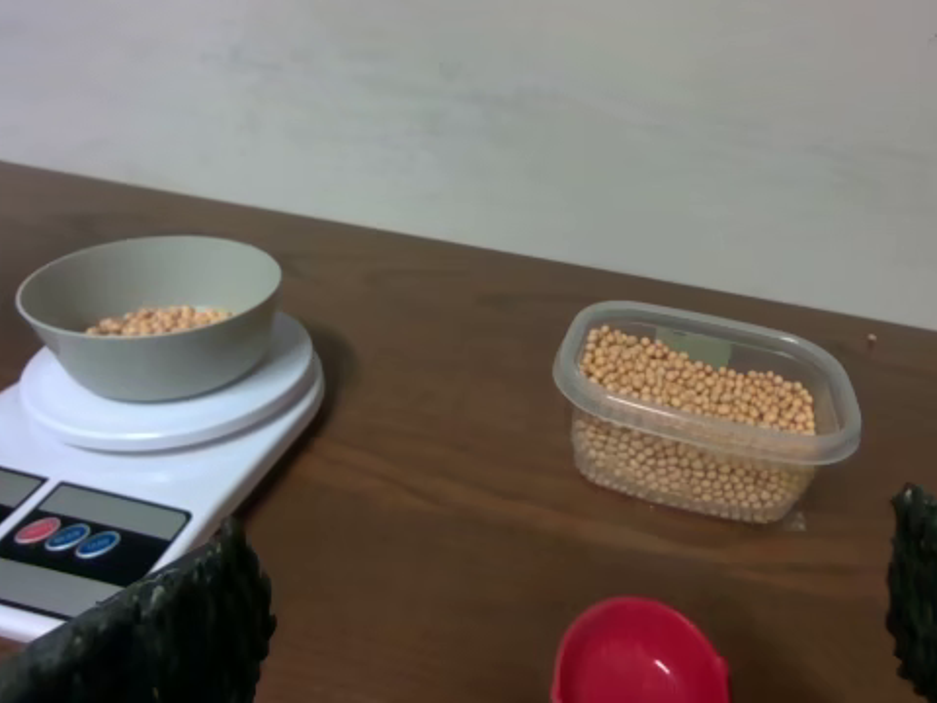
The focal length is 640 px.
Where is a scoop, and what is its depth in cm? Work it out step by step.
Location: (635, 657)
Endpoints: (559, 650), (713, 650)
Apparent span = 713 - 559 = 154 px
Physical span ~ 5.8 cm
Distance from the camera = focal length * physical span / apparent span = 640 * 5.8 / 154 = 24.1 cm
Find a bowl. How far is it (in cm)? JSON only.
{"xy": [202, 272], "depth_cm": 37.7}
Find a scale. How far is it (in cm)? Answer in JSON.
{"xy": [92, 481], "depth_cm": 28.9}
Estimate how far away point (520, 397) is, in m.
0.424
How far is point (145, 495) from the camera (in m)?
0.286
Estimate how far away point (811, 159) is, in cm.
54.6
